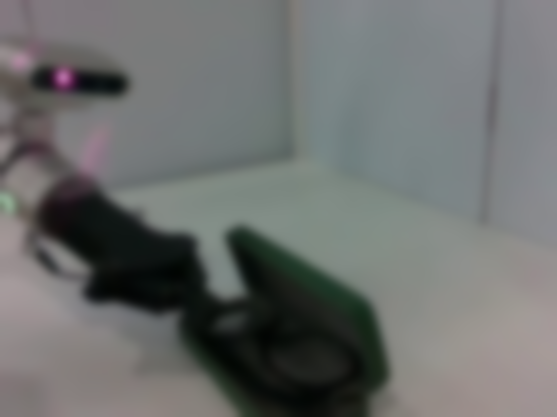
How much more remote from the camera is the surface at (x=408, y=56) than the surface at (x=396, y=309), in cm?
19.0
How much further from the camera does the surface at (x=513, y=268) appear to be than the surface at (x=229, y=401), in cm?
16.4
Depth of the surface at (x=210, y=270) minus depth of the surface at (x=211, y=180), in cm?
-31.4
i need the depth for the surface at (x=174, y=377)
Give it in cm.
40.1
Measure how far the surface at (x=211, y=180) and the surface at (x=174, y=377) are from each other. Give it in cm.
51.4
